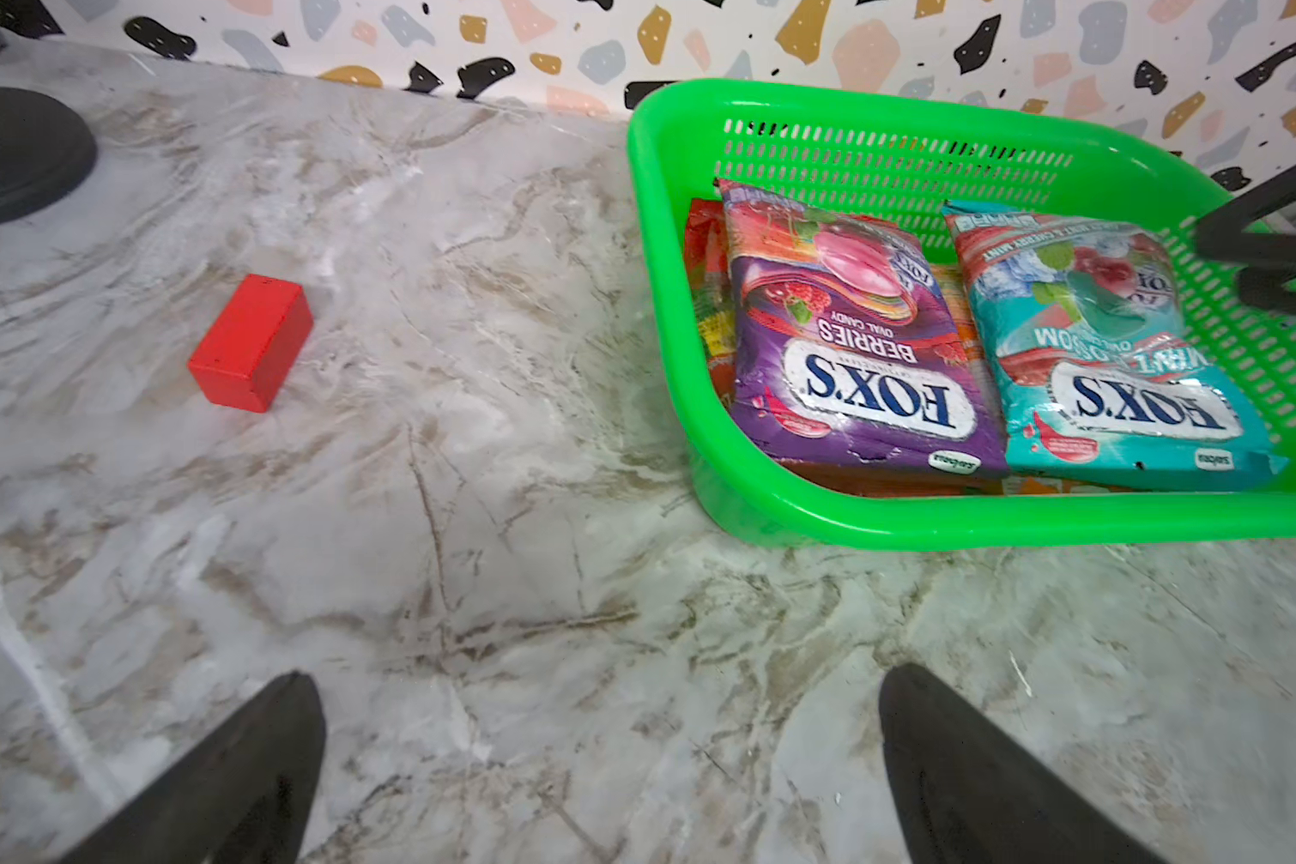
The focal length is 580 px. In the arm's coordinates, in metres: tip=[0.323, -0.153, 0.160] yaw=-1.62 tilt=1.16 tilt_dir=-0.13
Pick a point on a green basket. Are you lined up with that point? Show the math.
Green basket: pixel (869, 154)
Spot straight below the gripper: (528, 794)
Error right in the image ≈ 0.181 m
Error up in the image ≈ 0.299 m
Image right, in the arm's axes = (cos(yaw), sin(yaw)) = (cos(-1.62), sin(-1.62)) = (-0.049, -0.999)
Image up, in the arm's axes = (-sin(yaw), cos(yaw)) = (0.999, -0.049)
Move = error right × image right + error up × image up = 0.181 × (-0.049, -0.999) + 0.299 × (0.999, -0.049) = (0.290, -0.195) m
Target = tip + move = (0.323, -0.153) + (0.290, -0.195) = (0.613, -0.348) m
Length of the move = √(0.290² + (-0.195)²) = 0.349 m
Lined up (within 0.02 m)? 0.349 ≥ 0.02, so no
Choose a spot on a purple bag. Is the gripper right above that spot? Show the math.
Purple bag: pixel (852, 365)
Spot straight below the gripper: (528, 794)
Error right in the image ≈ 0.123 m
Error up in the image ≈ 0.137 m
Image right, in the arm's axes = (cos(yaw), sin(yaw)) = (cos(-1.62), sin(-1.62)) = (-0.049, -0.999)
Image up, in the arm's axes = (-sin(yaw), cos(yaw)) = (0.999, -0.049)
Move = error right × image right + error up × image up = 0.123 × (-0.049, -0.999) + 0.137 × (0.999, -0.049) = (0.131, -0.130) m
Target = tip + move = (0.323, -0.153) + (0.131, -0.130) = (0.454, -0.283) m
Length of the move = √(0.131² + (-0.130)²) = 0.185 m
Lined up (within 0.02 m)? 0.185 ≥ 0.02, so no
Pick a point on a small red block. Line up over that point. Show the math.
Small red block: pixel (245, 354)
Spot straight below the gripper: (528, 794)
Error right in the image ≈ -0.142 m
Error up in the image ≈ 0.150 m
Image right, in the arm's axes = (cos(yaw), sin(yaw)) = (cos(-1.62), sin(-1.62)) = (-0.049, -0.999)
Image up, in the arm's axes = (-sin(yaw), cos(yaw)) = (0.999, -0.049)
Move = error right × image right + error up × image up = -0.142 × (-0.049, -0.999) + 0.150 × (0.999, -0.049) = (0.157, 0.135) m
Target = tip + move = (0.323, -0.153) + (0.157, 0.135) = (0.480, -0.018) m
Length of the move = √(0.157² + 0.135²) = 0.207 m
Already lined up (within 0.02 m)? 0.207 ≥ 0.02, so no
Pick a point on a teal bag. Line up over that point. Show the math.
Teal bag: pixel (1127, 411)
Spot straight below the gripper: (528, 794)
Error right in the image ≈ 0.254 m
Error up in the image ≈ 0.130 m
Image right, in the arm's axes = (cos(yaw), sin(yaw)) = (cos(-1.62), sin(-1.62)) = (-0.049, -0.999)
Image up, in the arm's axes = (-sin(yaw), cos(yaw)) = (0.999, -0.049)
Move = error right × image right + error up × image up = 0.254 × (-0.049, -0.999) + 0.130 × (0.999, -0.049) = (0.117, -0.260) m
Target = tip + move = (0.323, -0.153) + (0.117, -0.260) = (0.440, -0.413) m
Length of the move = √(0.117² + (-0.260)²) = 0.285 m
Already lined up (within 0.02 m)? 0.285 ≥ 0.02, so no
